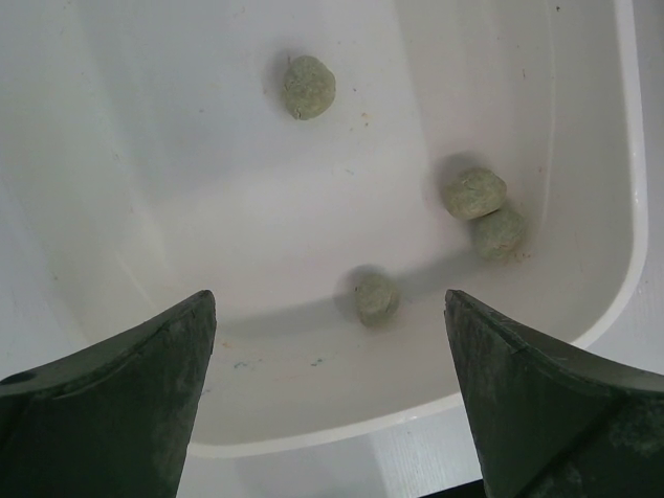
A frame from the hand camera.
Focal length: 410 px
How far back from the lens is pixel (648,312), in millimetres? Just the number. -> 286
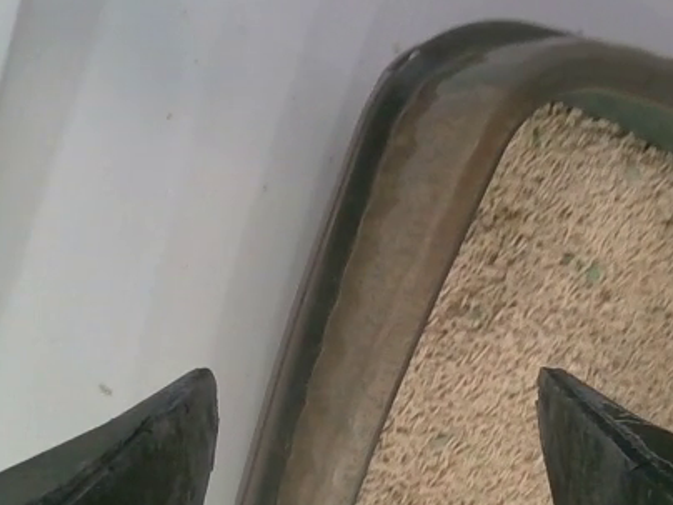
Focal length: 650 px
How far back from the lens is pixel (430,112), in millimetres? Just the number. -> 218
